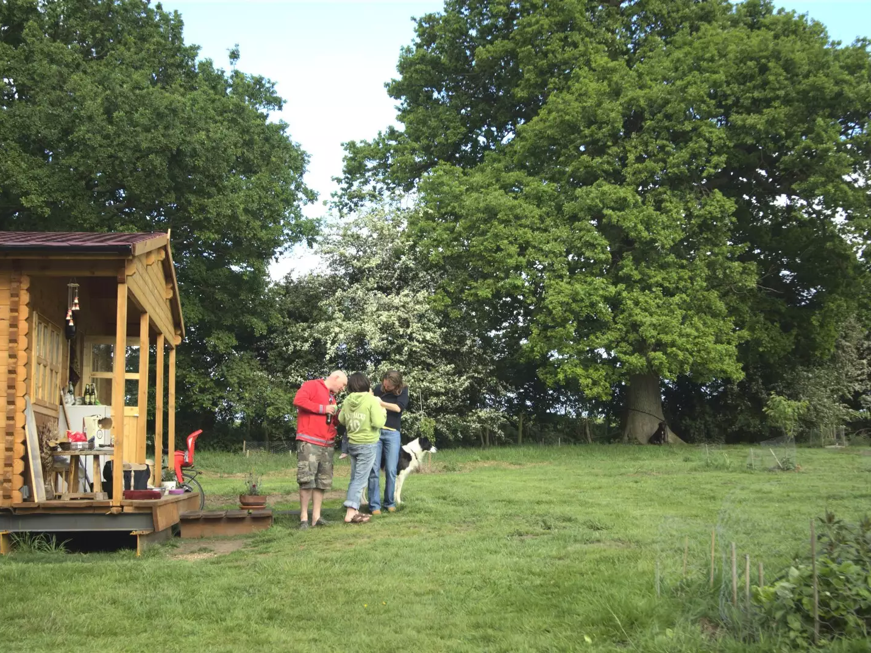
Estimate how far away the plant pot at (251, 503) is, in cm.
990.6
